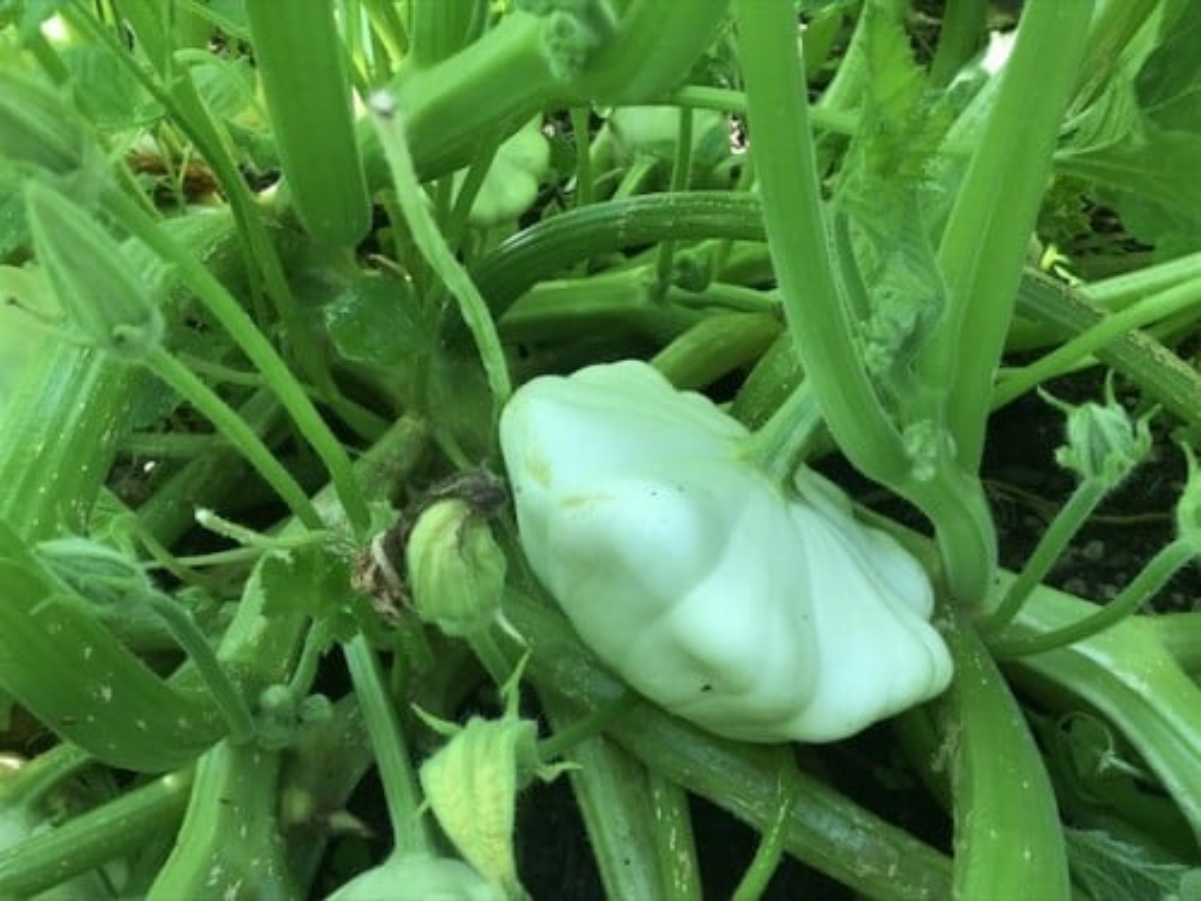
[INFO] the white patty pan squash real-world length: 140 mm.
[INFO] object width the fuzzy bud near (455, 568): 23 mm.
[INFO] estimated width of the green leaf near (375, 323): 34 mm.
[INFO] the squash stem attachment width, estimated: 14 mm.
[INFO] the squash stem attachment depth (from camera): 806 mm.
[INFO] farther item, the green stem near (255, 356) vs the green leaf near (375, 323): The green leaf.
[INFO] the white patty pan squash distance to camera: 771 mm.
